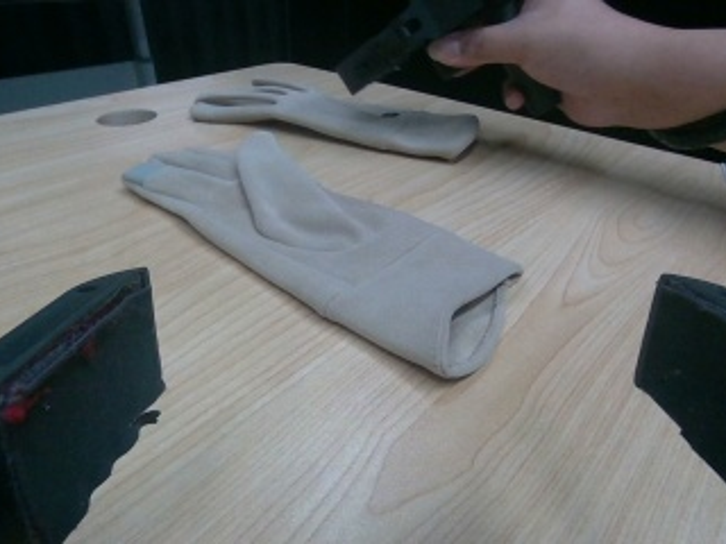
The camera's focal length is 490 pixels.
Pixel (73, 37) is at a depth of 86.9 cm.
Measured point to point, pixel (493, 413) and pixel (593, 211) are 17.6 cm apart.
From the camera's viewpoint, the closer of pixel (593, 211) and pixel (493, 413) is pixel (493, 413).
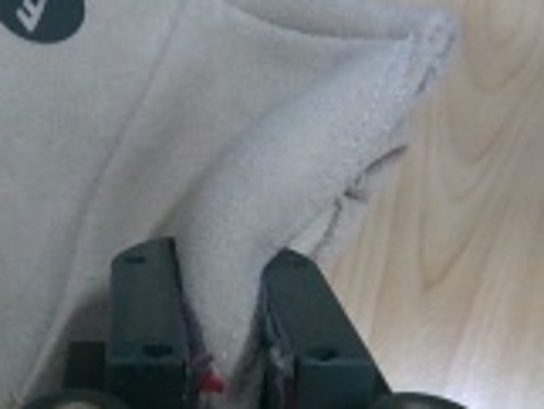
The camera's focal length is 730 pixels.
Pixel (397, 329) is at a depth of 20.5 cm.
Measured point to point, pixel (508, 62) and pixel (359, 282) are 10.1 cm apart.
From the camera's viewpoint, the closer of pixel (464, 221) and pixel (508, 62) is pixel (464, 221).
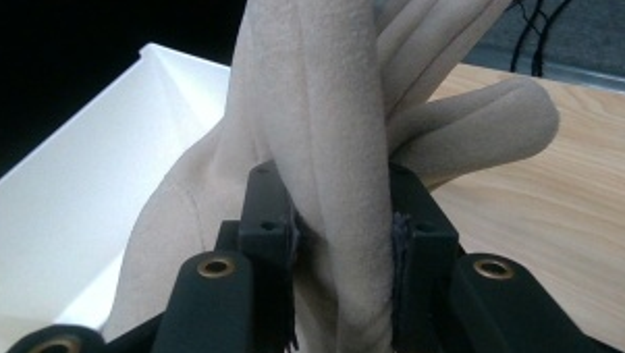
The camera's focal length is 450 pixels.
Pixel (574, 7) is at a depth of 136.4 cm.
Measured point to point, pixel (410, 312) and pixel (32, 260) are 40.0 cm apart.
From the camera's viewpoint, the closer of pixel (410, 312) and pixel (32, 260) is pixel (410, 312).
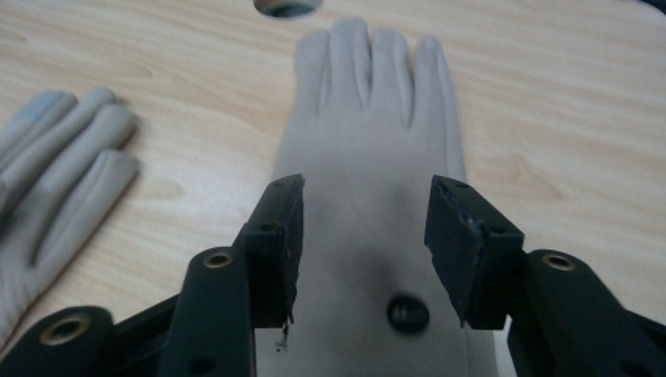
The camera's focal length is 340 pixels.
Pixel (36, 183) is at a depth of 14.1 cm.
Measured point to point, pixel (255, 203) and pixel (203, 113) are 6.7 cm apart.
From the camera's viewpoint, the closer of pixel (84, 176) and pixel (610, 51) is pixel (84, 176).
